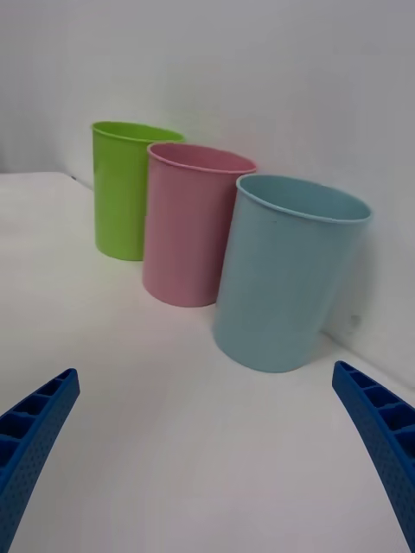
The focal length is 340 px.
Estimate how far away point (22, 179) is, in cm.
93.1
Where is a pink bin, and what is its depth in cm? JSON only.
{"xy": [192, 229], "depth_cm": 47.7}
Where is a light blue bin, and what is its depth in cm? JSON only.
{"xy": [289, 277], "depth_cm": 37.5}
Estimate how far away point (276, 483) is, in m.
0.326
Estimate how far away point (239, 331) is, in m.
0.441
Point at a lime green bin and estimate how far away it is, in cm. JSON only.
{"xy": [130, 190], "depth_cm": 57.5}
